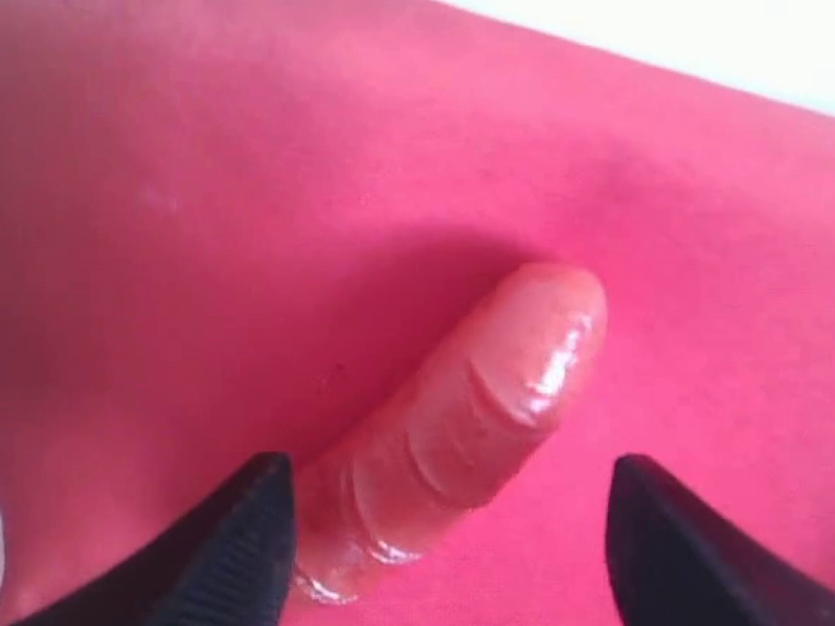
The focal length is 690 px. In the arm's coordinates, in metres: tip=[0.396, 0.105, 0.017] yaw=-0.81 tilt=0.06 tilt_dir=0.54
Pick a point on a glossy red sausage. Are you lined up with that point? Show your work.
Glossy red sausage: pixel (480, 409)
Spot straight below the gripper: (457, 496)
Gap right in the image: about 0.003 m
Gap up in the image: about 0.016 m
Image right, in the arm's axes = (cos(yaw), sin(yaw)) = (cos(-0.81), sin(-0.81)) = (0.689, -0.724)
Image up, in the arm's axes = (-sin(yaw), cos(yaw)) = (0.724, 0.689)
Move = gap right * image right + gap up * image up = 0.003 * (0.689, -0.724) + 0.016 * (0.724, 0.689) = (0.014, 0.009) m
New position = tip + move = (0.396, 0.105) + (0.014, 0.009) = (0.410, 0.114) m
Length of the move = sqrt(0.014^2 + 0.009^2) = 0.017 m
Lined up (within 0.02 m)? 0.017 < 0.02, so yes
